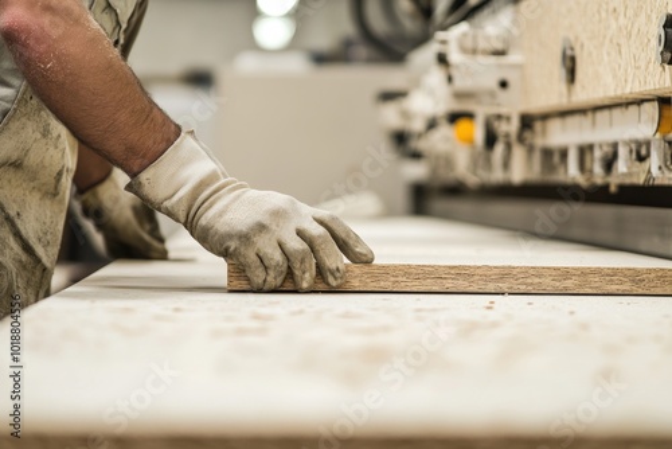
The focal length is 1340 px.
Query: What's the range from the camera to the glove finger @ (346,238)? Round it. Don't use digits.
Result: One hundred thirty-three centimetres.
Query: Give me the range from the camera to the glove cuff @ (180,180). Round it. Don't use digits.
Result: One hundred thirty-four centimetres.
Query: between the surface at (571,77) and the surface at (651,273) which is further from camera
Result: The surface at (571,77).
